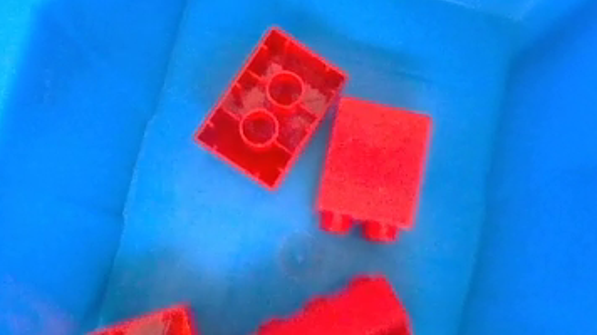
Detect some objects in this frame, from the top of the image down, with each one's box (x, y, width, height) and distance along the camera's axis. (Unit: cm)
red toy brick: [195, 28, 150, 161]; 21.8 cm
red toy brick: [317, 97, 114, 144]; 21.3 cm

